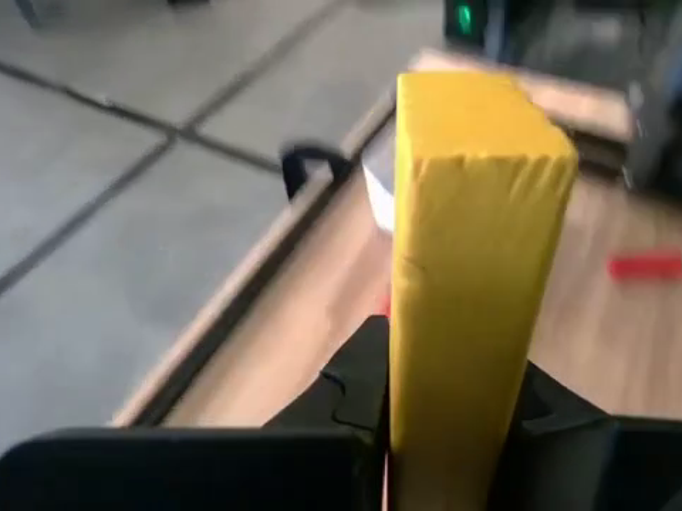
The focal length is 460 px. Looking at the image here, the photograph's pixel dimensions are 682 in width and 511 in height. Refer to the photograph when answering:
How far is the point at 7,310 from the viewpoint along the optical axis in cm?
164.3

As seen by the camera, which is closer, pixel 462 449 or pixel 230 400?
pixel 462 449

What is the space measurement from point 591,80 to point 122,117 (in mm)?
2235

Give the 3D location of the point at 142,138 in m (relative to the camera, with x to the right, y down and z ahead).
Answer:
(-0.916, -0.545, 2.213)

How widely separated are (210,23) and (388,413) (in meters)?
3.285

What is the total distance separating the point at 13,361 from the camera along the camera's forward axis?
1.510 metres

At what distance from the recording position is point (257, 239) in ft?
5.756

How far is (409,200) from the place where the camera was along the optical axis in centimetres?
5.1

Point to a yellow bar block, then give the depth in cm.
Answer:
(476, 215), 5.0 cm

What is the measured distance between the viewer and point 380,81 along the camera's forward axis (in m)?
2.373

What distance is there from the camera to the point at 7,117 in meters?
2.387

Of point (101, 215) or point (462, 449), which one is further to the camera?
point (101, 215)

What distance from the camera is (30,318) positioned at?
63.32 inches

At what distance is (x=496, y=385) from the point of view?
61 millimetres

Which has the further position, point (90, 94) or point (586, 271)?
point (90, 94)

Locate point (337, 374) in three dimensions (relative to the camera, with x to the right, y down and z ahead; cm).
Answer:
(0.0, 1.9, 7.5)

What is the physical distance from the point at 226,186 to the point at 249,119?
474 mm

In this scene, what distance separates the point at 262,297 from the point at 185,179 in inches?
64.76
